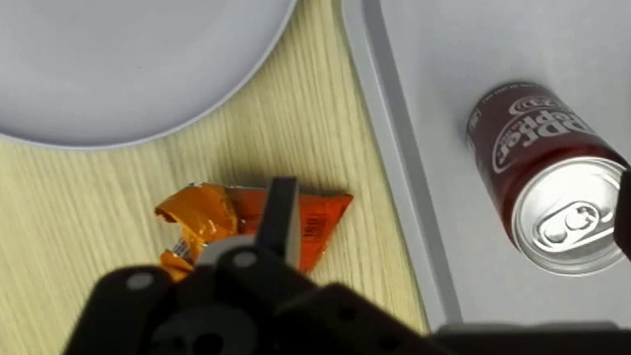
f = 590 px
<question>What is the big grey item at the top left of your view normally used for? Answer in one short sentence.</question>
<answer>It is normally used for serving or holding food.</answer>
<question>If I'm looking through this camera, how far away is the red can at 547,169, in m? Digits only.</question>
<answer>0.226</answer>
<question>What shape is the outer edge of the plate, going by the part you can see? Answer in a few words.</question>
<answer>Curved, like a circle</answer>
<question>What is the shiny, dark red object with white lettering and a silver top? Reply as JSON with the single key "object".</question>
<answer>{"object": "soda can"}</answer>
